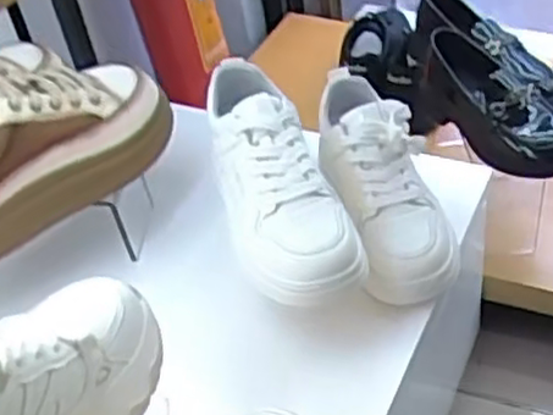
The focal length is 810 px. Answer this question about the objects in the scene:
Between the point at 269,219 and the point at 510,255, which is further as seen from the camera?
the point at 510,255

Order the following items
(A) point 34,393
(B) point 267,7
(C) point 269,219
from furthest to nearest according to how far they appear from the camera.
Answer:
(B) point 267,7, (C) point 269,219, (A) point 34,393

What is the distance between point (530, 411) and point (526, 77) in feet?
1.311

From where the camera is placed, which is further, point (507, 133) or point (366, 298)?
point (507, 133)

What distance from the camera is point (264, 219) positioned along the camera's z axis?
0.663 meters

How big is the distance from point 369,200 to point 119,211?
228 mm

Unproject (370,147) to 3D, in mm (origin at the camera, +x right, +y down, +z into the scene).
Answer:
(84, -53, 725)

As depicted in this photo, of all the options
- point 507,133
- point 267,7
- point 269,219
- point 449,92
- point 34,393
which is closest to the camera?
point 34,393

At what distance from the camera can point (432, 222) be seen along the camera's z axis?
0.714 meters

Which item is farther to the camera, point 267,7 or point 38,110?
point 267,7

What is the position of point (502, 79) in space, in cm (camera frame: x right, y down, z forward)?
(25.1, -14.3, 89.9)

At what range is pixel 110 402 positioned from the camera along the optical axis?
499mm

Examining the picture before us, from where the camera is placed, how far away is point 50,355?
46.8 centimetres

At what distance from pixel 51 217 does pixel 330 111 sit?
0.276m

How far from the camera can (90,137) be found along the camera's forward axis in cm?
72.5

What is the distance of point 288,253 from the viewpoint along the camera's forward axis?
638 mm

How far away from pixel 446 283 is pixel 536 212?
1.214ft

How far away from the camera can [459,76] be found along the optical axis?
966 millimetres

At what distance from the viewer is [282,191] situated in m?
0.666

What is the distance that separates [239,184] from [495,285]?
0.403 m

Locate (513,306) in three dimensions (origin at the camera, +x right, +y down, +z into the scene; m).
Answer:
(0.287, 0.119, 0.950)

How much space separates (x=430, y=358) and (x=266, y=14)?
0.824 metres

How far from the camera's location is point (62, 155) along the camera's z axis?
0.710m
